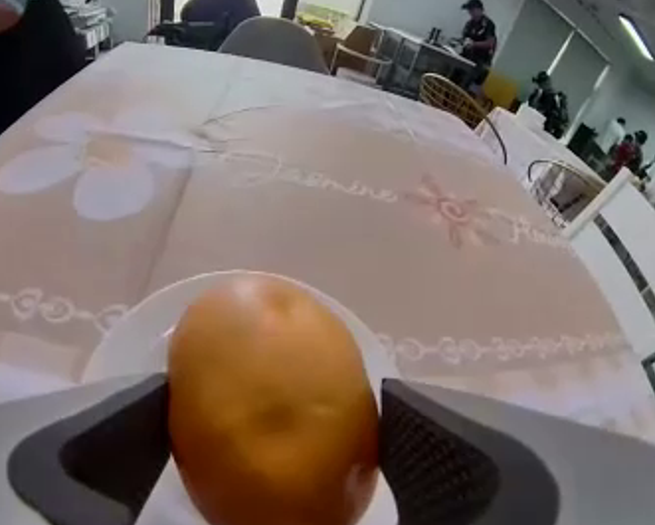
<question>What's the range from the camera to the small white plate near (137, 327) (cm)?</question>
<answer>12.2cm</answer>
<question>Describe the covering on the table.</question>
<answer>The table is covered with a beige and white cloth that has a floral pattern and lettering.</answer>
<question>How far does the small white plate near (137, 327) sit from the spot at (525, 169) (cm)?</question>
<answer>182.5cm</answer>
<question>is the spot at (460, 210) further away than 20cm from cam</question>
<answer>Yep</answer>
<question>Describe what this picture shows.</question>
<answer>A gripper with dark pads holds a shiny orange-brown oval object over a white plate on a table, with chairs and people in the background.</answer>
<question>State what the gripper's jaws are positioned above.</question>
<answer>The jaws are above a white plate on the table.</answer>
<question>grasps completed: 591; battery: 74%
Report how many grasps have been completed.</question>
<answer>591 grasps have been completed.</answer>
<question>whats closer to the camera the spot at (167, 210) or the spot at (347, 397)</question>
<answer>The spot at (347, 397)</answer>
